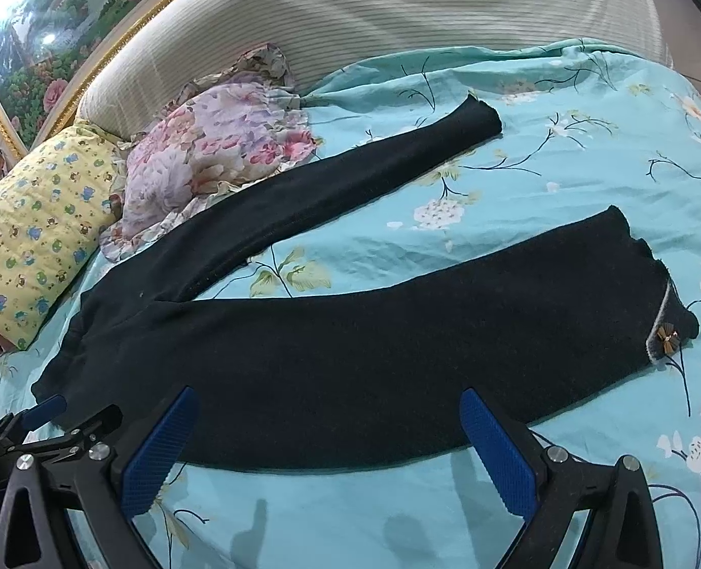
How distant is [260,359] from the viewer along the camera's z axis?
0.211m

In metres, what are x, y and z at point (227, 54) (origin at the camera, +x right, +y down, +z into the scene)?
(-0.210, -0.418, 0.419)

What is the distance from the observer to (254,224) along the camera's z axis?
0.334m

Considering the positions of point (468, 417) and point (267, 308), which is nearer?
point (468, 417)

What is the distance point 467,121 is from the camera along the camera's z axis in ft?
0.973

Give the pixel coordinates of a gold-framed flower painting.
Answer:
(52, 28)

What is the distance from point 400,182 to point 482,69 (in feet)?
0.921

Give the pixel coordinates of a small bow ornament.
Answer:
[667, 342]

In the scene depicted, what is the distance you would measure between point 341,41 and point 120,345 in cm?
55.8

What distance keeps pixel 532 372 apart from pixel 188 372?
245 millimetres

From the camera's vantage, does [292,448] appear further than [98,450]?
Yes

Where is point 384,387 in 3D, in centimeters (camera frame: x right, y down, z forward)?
(1.9, 5.6, 16.6)

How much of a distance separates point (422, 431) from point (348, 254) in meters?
0.153

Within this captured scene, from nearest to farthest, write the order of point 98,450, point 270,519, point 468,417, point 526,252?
point 98,450 < point 468,417 < point 270,519 < point 526,252

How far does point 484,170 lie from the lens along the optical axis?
0.268 metres

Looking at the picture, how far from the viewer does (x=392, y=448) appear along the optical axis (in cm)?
14.3

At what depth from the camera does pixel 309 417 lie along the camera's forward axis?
17.0 centimetres

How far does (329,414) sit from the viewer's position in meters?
0.167

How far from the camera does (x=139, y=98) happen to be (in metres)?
0.466
